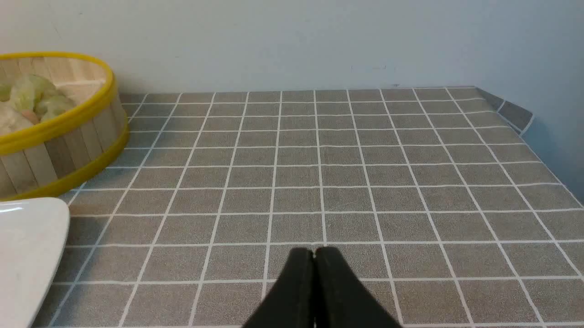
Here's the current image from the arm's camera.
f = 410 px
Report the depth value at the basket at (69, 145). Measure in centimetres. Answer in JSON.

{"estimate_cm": 38.8}

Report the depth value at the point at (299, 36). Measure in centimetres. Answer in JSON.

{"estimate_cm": 55.1}

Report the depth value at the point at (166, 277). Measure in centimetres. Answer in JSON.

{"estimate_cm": 30.9}

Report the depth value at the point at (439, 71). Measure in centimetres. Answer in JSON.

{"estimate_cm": 58.3}

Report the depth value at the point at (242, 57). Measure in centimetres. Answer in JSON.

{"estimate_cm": 56.8}

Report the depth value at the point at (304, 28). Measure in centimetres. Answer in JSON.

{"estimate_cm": 54.5}

